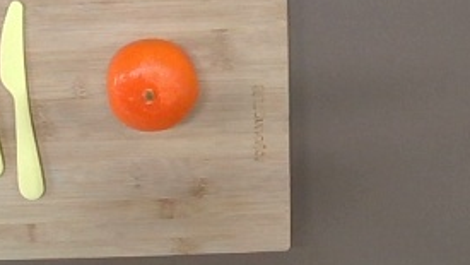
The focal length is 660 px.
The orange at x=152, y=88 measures 0.072 metres across.
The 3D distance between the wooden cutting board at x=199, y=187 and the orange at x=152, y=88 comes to 0.122 metres.
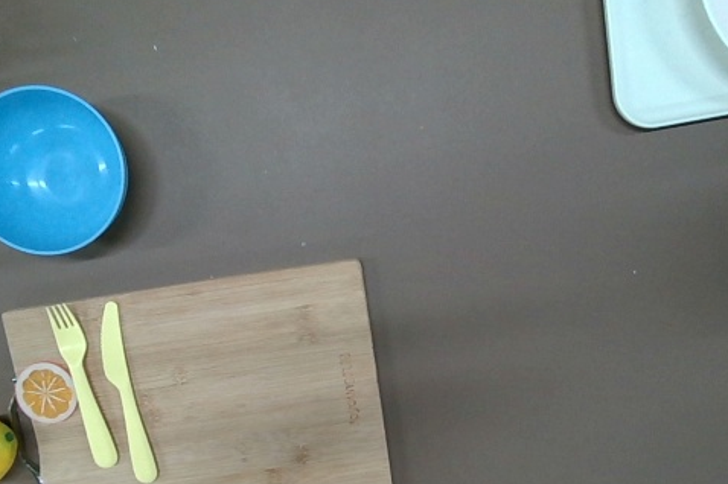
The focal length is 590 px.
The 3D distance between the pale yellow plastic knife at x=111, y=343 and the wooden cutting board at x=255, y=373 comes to 0.133 metres.
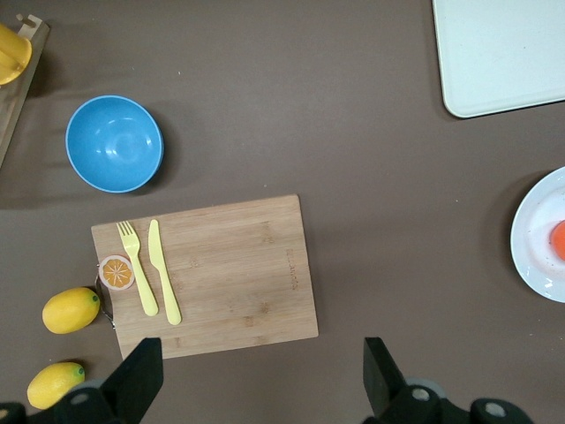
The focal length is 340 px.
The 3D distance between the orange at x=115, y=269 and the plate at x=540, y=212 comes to 0.685 metres.
